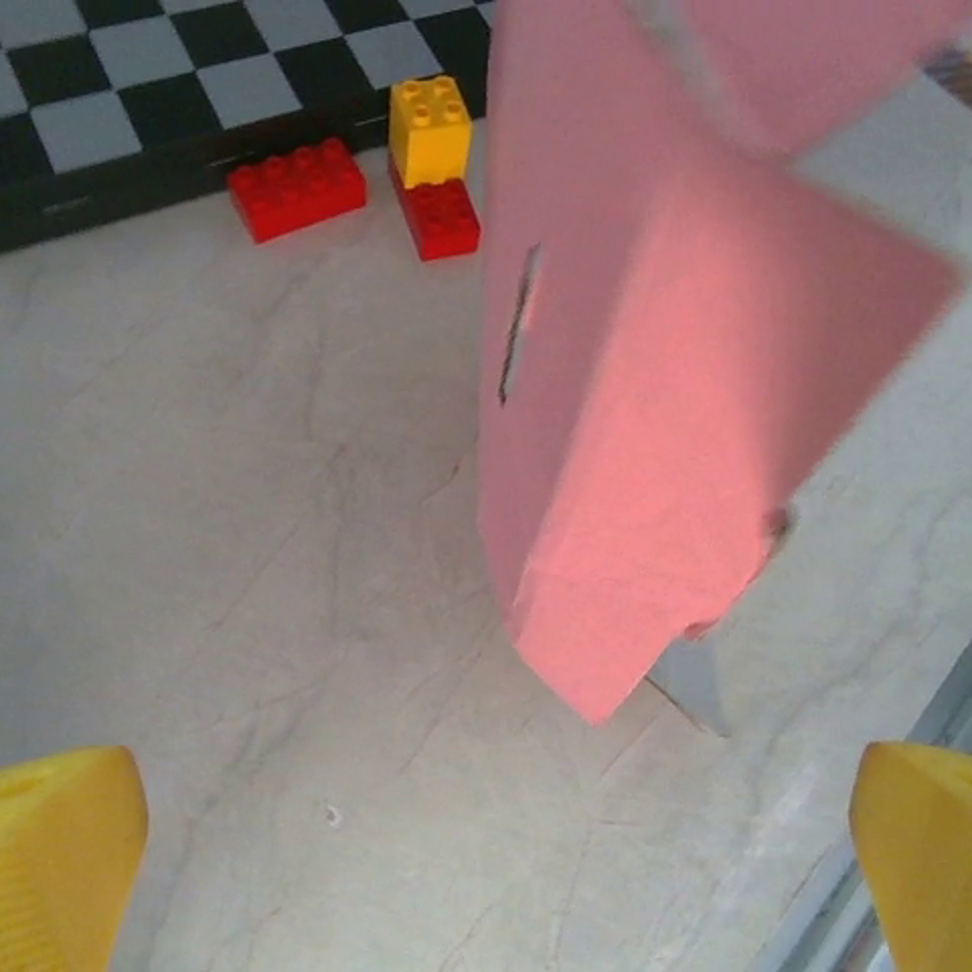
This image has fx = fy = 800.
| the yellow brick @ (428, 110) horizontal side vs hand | Left. |
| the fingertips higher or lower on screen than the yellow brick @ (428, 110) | Lower. |
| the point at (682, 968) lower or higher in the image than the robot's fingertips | Lower. |
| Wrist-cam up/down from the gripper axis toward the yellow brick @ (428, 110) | Up. |
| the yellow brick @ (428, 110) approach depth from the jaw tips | 0.350 m. |
